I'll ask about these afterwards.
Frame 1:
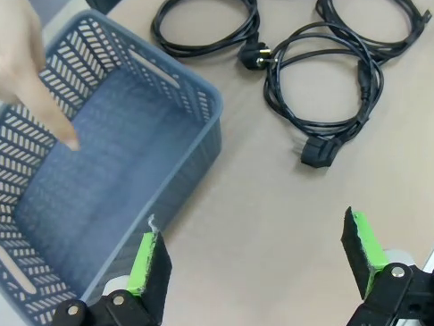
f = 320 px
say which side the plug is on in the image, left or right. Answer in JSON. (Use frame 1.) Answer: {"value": "right"}
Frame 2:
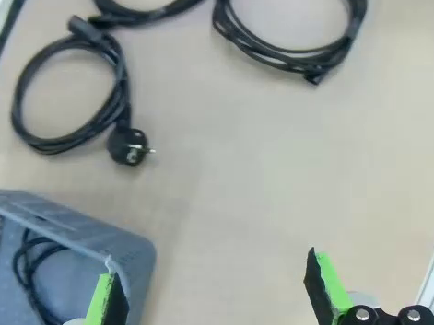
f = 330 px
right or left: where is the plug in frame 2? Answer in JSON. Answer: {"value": "left"}
